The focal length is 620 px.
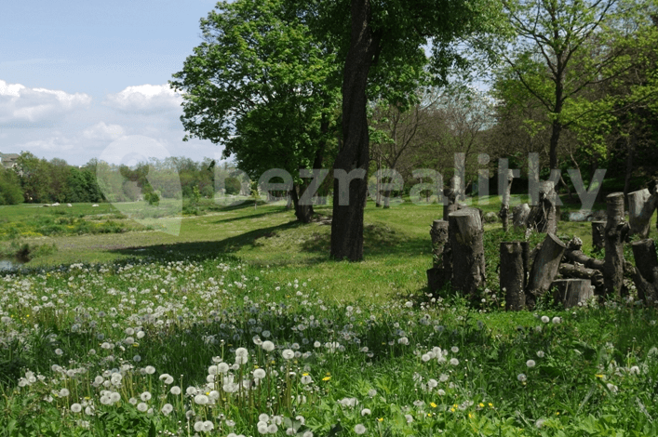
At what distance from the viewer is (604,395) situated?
4.39 metres

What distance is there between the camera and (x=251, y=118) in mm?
27055

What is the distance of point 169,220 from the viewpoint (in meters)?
50.1

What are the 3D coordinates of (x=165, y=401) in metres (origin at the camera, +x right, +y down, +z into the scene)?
(-1.18, 1.32, 4.59)

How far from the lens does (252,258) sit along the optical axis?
21436 mm

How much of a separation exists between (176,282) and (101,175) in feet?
120

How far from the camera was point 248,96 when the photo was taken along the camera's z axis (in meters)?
28.3

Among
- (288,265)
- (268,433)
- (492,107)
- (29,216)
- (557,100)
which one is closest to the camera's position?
(268,433)

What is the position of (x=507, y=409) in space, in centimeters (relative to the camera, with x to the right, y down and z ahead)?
(123, 131, 428)

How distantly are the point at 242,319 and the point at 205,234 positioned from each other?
1207 inches

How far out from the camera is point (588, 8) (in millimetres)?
24899

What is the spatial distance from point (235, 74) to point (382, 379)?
2506cm

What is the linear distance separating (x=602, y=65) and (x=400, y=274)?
18812mm

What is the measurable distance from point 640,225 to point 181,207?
47.9m

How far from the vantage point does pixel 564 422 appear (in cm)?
396

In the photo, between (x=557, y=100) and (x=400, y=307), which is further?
(x=557, y=100)

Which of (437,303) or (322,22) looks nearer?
(437,303)

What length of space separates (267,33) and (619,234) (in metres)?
23.0

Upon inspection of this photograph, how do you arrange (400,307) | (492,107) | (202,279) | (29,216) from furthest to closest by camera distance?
(29,216)
(492,107)
(202,279)
(400,307)

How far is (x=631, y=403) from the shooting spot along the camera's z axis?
413 cm

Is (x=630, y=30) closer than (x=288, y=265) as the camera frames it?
No

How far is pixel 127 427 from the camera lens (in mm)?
3983

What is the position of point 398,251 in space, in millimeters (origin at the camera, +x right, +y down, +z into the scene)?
(2498, 1166, 22065)
